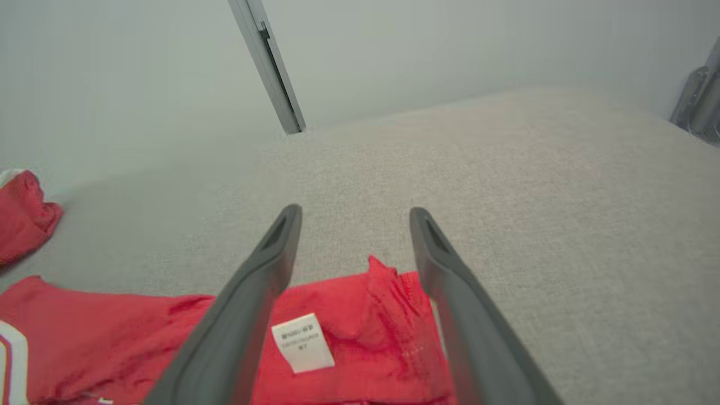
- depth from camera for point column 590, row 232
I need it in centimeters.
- 19.8 centimeters
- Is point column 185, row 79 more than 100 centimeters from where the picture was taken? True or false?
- false
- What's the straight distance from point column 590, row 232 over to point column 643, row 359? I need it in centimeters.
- 8.8 centimeters
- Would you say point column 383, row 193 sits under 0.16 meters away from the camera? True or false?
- false
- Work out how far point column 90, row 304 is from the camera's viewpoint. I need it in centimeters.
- 22.2 centimeters
